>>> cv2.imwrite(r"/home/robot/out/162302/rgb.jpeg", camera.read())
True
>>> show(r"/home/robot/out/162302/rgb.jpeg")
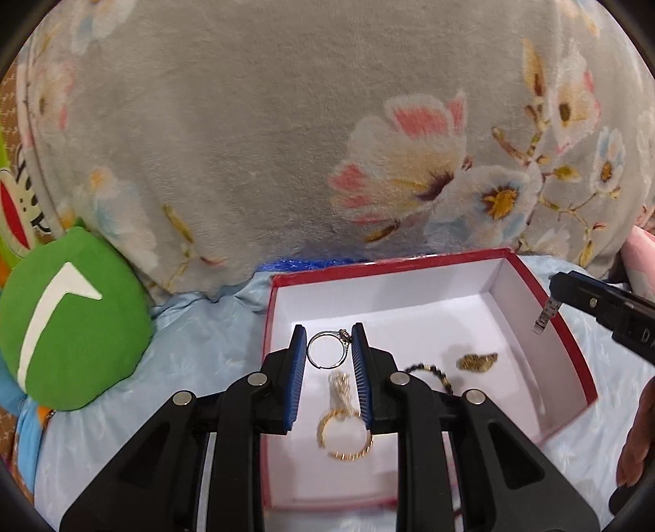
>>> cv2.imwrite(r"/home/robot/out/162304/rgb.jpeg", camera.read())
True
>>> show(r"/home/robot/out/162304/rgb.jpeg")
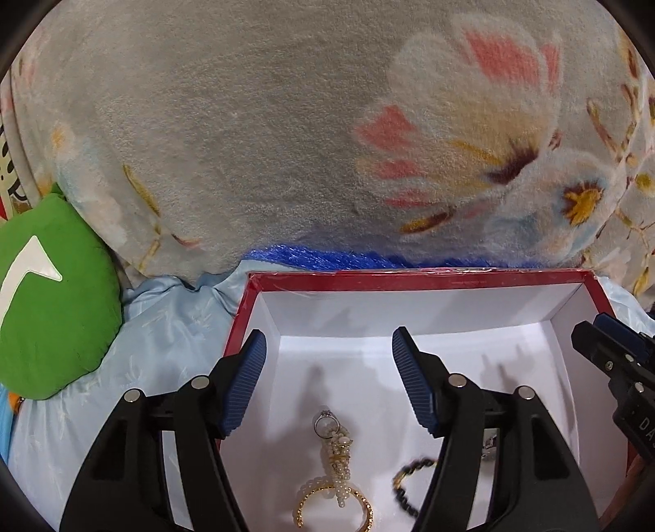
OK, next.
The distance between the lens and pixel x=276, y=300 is 18.9 centimetres.
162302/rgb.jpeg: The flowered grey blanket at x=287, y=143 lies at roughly 25.5 centimetres from the camera.
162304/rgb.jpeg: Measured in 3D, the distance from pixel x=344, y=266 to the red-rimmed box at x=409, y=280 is 10.7 centimetres.
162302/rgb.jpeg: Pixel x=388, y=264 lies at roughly 29.0 centimetres from the camera.
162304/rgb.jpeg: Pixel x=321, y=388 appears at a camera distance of 20.1 centimetres.
